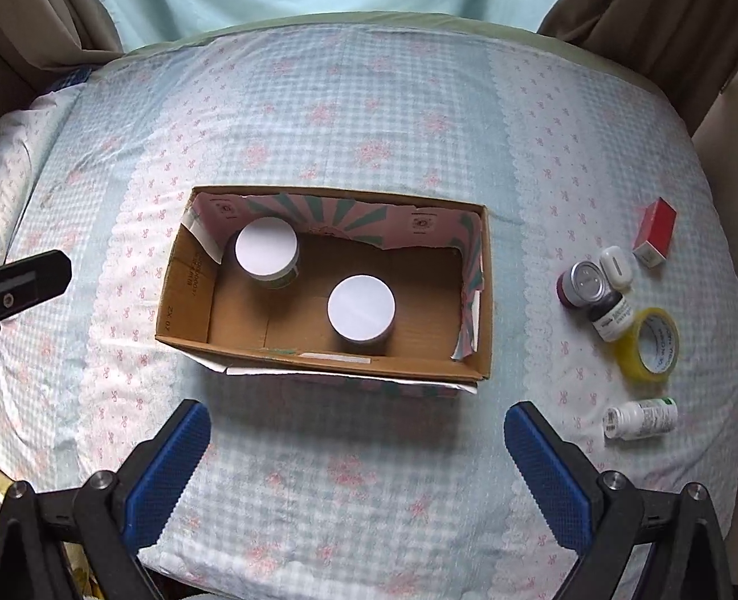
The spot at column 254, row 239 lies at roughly thirty-seven centimetres from the camera.
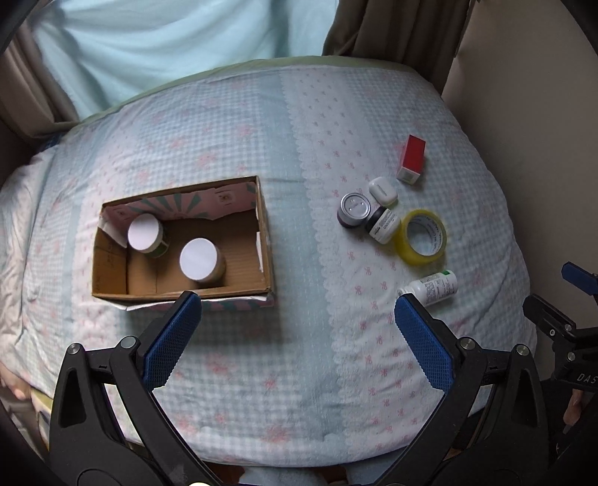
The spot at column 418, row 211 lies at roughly thirty-eight centimetres from the camera.
